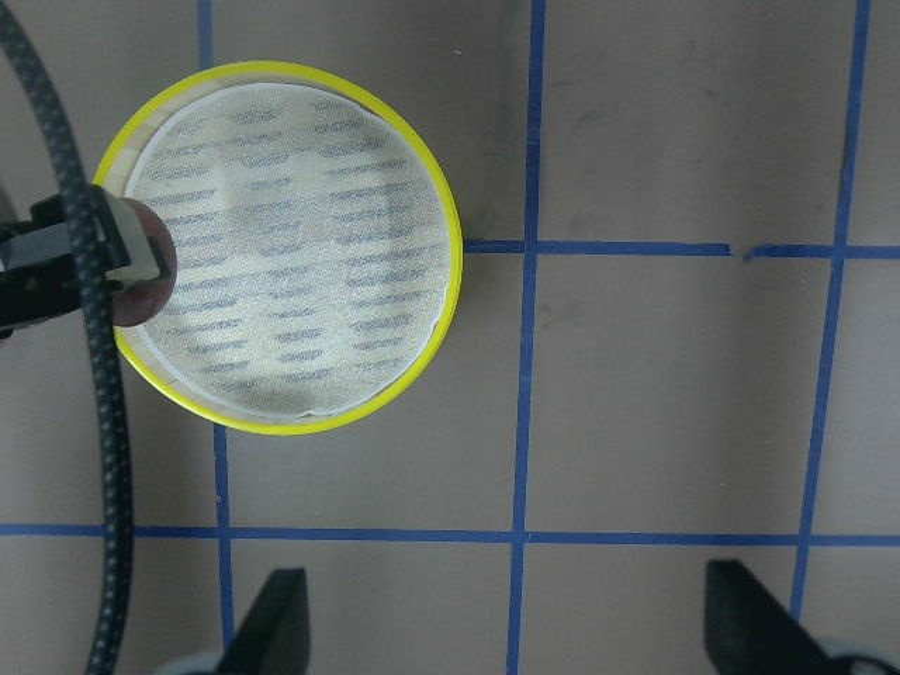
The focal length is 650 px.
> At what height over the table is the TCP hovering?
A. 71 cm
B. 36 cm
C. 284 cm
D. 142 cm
B. 36 cm
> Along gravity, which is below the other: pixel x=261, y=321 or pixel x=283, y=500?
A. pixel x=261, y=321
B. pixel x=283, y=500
B. pixel x=283, y=500
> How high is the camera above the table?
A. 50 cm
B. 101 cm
A. 50 cm
